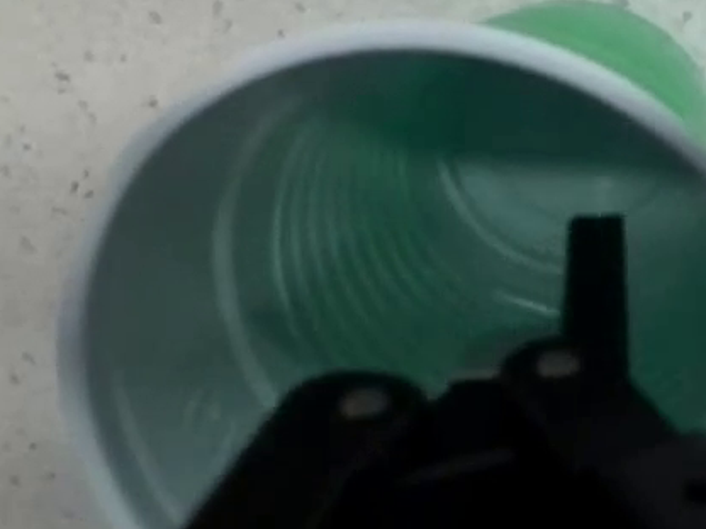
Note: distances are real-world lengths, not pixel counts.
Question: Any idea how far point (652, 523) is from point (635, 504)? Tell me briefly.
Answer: Straight line: 0.3 centimeters.

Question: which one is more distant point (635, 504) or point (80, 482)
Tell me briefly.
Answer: Farther: point (80, 482)

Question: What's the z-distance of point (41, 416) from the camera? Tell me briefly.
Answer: 31.7 centimeters.

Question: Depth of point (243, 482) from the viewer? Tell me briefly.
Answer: About 11.1 centimeters from the camera.

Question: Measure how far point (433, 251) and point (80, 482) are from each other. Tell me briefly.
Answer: About 12.6 centimeters apart.

